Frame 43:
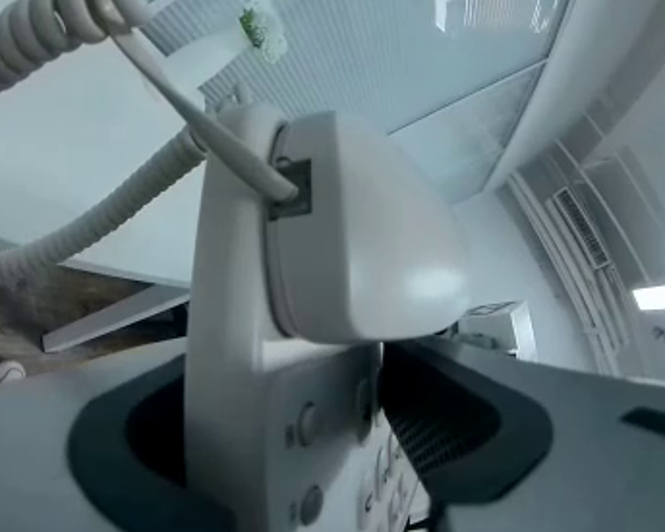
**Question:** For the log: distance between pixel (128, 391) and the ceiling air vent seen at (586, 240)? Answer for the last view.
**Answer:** I'd say 3991 mm.

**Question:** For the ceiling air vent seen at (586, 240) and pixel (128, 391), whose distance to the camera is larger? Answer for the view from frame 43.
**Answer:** The ceiling air vent seen at (586, 240) is the more distant one.

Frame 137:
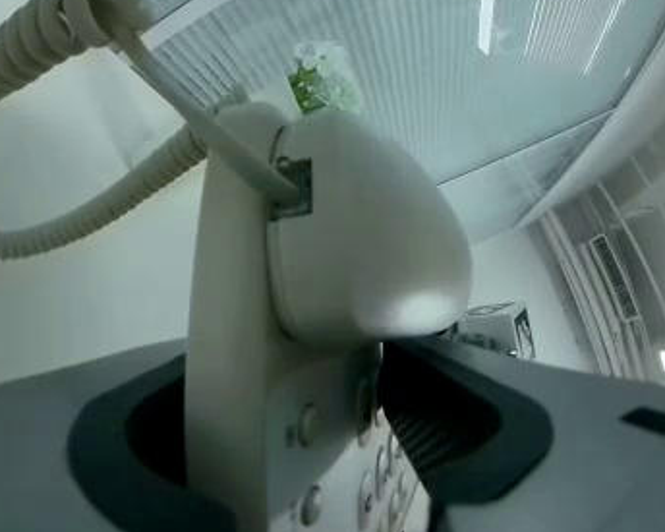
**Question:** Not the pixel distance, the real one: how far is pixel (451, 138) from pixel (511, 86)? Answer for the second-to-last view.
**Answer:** Somewhere around 492 mm.

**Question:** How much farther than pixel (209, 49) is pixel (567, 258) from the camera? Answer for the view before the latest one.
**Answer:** 2474 mm.

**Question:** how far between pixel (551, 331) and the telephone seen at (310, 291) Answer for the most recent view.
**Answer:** About 4095 mm, straight-line.

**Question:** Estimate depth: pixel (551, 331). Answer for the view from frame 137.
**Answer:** Roughly 3103 mm.

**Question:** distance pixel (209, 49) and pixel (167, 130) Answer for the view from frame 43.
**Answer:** Estimated: 178 mm.

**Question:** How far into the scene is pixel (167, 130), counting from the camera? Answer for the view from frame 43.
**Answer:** Pixel (167, 130) sits about 462 mm away.

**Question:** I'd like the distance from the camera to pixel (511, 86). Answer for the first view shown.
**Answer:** 1342 mm or so.

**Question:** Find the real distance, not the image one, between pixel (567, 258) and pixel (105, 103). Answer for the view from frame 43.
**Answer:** About 3978 mm.

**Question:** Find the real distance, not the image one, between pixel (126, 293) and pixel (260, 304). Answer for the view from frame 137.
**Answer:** roughly 297 mm

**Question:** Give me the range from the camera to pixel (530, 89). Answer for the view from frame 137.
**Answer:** It's roughly 751 mm from the lens.

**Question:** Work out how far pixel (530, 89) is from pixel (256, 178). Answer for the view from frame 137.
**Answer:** 1116 mm

